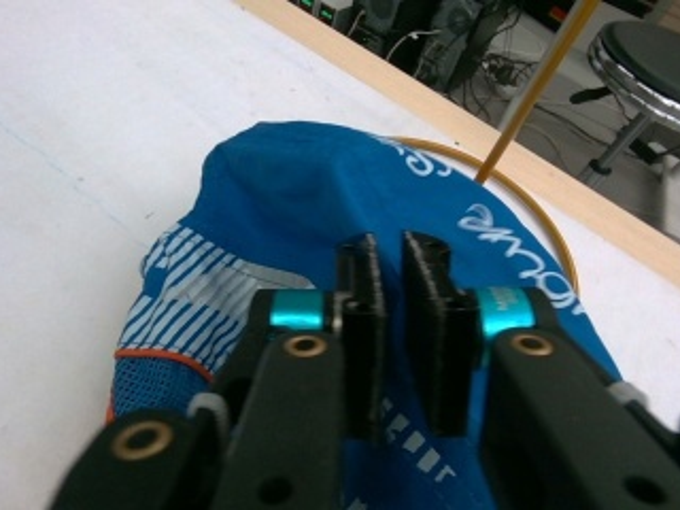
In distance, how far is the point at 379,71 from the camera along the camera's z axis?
35.6 centimetres

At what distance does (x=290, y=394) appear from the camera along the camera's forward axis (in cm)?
5.6

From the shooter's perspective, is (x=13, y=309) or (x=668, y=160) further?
(x=668, y=160)

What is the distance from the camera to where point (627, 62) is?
0.75 meters

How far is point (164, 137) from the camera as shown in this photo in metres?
0.25

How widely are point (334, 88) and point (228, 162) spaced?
0.603 ft

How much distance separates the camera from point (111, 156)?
0.23 m

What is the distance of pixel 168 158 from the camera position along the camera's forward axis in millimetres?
240

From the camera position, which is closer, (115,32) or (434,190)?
(434,190)

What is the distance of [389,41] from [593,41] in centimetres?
76.2

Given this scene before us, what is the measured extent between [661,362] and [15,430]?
0.928ft

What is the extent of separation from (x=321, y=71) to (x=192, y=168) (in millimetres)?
142

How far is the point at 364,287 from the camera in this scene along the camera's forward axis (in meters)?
0.09

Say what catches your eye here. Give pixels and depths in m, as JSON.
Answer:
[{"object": "blue crown", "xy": [315, 185], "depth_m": 0.135}]

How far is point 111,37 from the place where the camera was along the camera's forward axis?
294mm

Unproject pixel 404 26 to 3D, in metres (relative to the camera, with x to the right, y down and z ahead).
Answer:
(0.203, -0.716, 1.441)

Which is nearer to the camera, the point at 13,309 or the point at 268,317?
the point at 268,317

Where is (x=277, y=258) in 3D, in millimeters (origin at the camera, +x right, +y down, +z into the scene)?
(-21, 1, 154)
